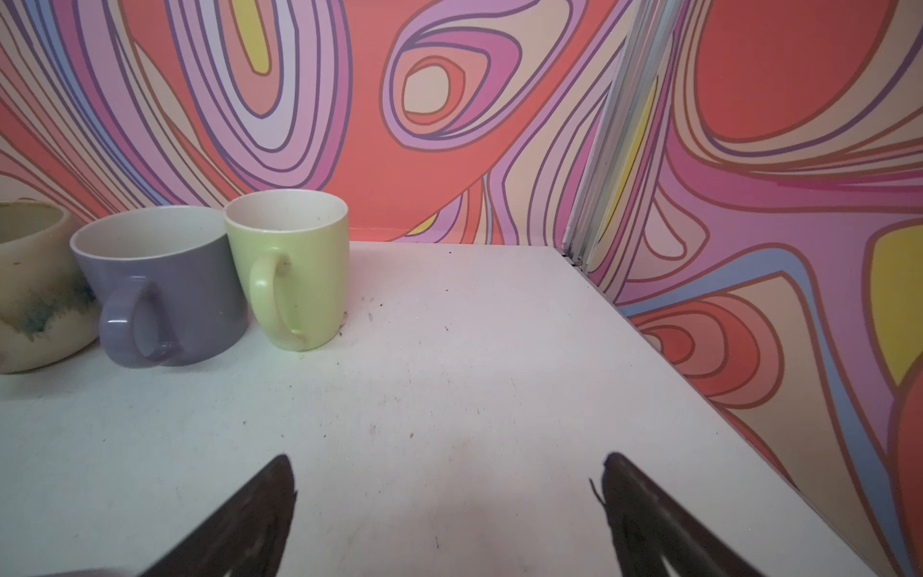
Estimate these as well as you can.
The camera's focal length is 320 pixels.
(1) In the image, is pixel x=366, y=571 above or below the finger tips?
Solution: Pixel x=366, y=571 appears below the finger tips in the image.
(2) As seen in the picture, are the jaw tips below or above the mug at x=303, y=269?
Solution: The jaw tips appear below the mug at x=303, y=269 in the picture.
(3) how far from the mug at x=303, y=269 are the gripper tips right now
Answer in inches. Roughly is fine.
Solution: 7 in from the fingertips.
